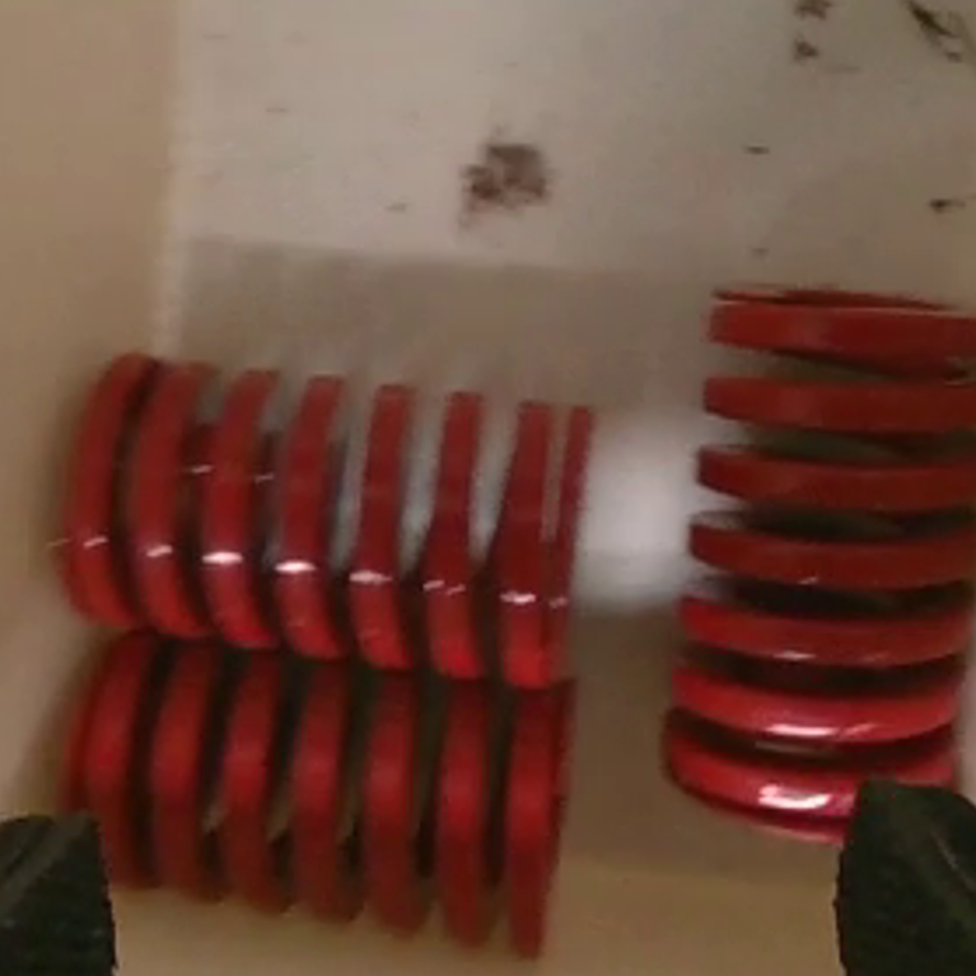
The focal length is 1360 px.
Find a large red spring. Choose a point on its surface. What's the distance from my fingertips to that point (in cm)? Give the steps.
Where the fingertips would meet: pixel (450, 865), depth: about 9.6 cm
Large red spring: pixel (816, 680), depth: about 13.2 cm
Forward = object depth - fingertip depth = 13.2 - 9.6 = 3.6 cm
Right of the fingertips: about 3.6 cm
Down from the fingertips: about -0.5 cm
Distance = sqrt(forward^2 + right^2 + down^2) = sqrt(3.6^2 + 3.6^2 + (-0.5)^2) = 5.1 cm
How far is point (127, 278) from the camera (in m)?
0.151
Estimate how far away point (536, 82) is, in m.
0.150
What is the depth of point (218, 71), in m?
0.154
